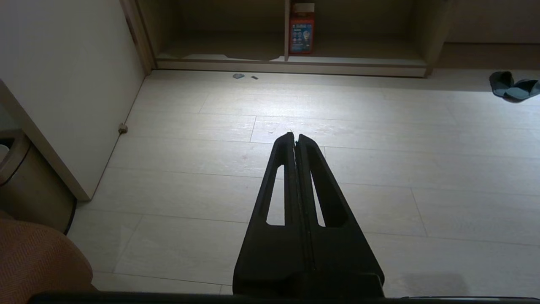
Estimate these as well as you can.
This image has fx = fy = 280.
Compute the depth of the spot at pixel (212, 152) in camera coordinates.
Roughly 43.9 in
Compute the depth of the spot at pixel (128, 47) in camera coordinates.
Roughly 55.2 in
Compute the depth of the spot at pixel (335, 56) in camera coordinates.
Roughly 63.0 in
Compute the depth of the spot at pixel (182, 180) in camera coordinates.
Roughly 40.0 in
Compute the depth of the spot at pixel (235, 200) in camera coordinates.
Roughly 37.0 in
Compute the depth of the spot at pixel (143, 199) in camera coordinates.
Roughly 38.1 in
